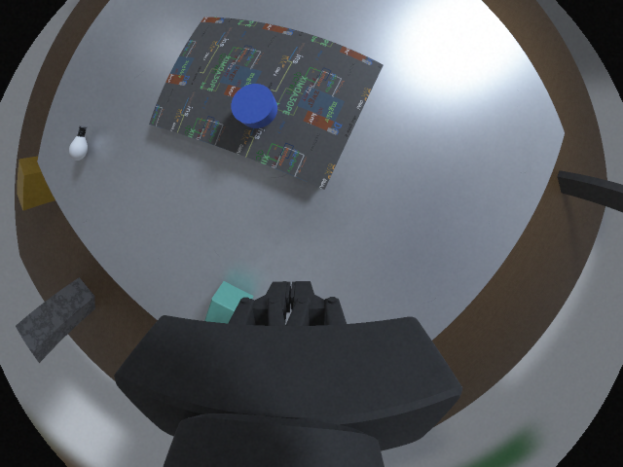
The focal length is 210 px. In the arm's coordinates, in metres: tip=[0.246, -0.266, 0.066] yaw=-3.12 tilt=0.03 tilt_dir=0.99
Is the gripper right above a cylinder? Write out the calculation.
Cylinder: at (254, 106)
Where the gripper would land: (299, 234)
Gap right in the image ≈ -0.035 m
Gap up in the image ≈ 0.133 m
Image right, in the arm's axes = (cos(yaw), sin(yaw)) = (cos(-3.12), sin(-3.12)) = (-1.000, -0.022)
Image up, in the arm's axes = (-sin(yaw), cos(yaw)) = (0.022, -1.000)
Move = gap right * image right + gap up * image up = -0.035 * (-1.000, -0.022) + 0.133 * (0.022, -1.000) = (0.038, -0.132) m
Goal = tip + move = (0.246, -0.266) + (0.038, -0.132) = (0.284, -0.398) m
Distance to move = sqrt(0.038^2 + (-0.132)^2) = 0.137 m
Lined up (within 0.02 m)? 0.137 >= 0.02, so no
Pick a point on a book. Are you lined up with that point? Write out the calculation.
Book: at (298, 82)
Where the gripper would land: (299, 234)
Gap right in the image ≈ 0.003 m
Gap up in the image ≈ 0.165 m
Image right, in the arm's axes = (cos(yaw), sin(yaw)) = (cos(-3.12), sin(-3.12)) = (-1.000, -0.022)
Image up, in the arm's axes = (-sin(yaw), cos(yaw)) = (0.022, -1.000)
Move = gap right * image right + gap up * image up = 0.003 * (-1.000, -0.022) + 0.165 * (0.022, -1.000) = (0.001, -0.165) m
Goal = tip + move = (0.246, -0.266) + (0.001, -0.165) = (0.247, -0.431) m
Distance to move = sqrt(0.001^2 + (-0.165)^2) = 0.165 m
Lined up (within 0.02 m)? 0.165 >= 0.02, so no
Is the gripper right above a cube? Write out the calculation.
Cube: at (225, 303)
Where the gripper would land: (299, 234)
Gap right in the image ≈ -0.086 m
Gap up in the image ≈ -0.068 m
Image right, in the arm's axes = (cos(yaw), sin(yaw)) = (cos(-3.12), sin(-3.12)) = (-1.000, -0.022)
Image up, in the arm's axes = (-sin(yaw), cos(yaw)) = (0.022, -1.000)
Move = gap right * image right + gap up * image up = -0.086 * (-1.000, -0.022) + (-0.068) * (0.022, -1.000) = (0.085, 0.070) m
Goal = tip + move = (0.246, -0.266) + (0.085, 0.070) = (0.331, -0.196) m
Distance to move = sqrt(0.085^2 + 0.070^2) = 0.110 m
Lined up (within 0.02 m)? 0.110 >= 0.02, so no
